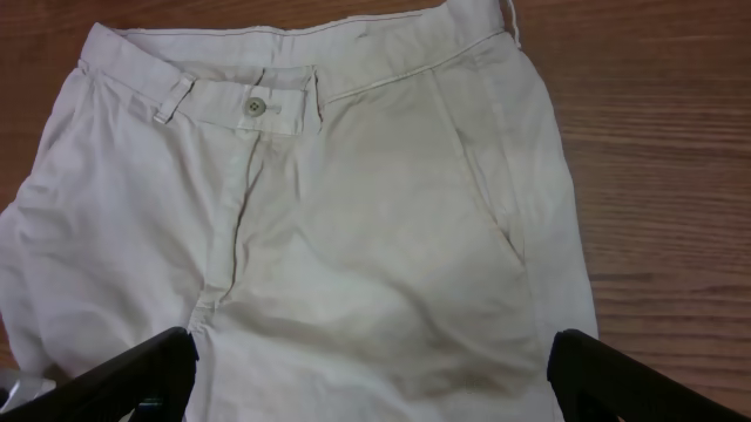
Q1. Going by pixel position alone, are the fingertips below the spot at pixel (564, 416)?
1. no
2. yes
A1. 1.

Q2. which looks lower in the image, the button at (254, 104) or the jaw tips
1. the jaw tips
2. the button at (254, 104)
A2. 1.

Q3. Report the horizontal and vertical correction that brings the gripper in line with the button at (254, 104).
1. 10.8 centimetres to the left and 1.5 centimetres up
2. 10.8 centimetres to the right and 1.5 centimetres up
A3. 1.

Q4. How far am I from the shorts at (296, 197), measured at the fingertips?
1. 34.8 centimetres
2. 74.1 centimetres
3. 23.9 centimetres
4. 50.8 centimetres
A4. 3.

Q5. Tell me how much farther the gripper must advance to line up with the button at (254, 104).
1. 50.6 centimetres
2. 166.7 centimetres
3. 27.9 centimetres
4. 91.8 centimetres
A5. 3.

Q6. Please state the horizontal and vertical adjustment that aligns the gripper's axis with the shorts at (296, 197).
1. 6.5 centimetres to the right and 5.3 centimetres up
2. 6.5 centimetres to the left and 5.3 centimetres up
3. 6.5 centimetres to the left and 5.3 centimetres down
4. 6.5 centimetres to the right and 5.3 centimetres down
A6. 3.

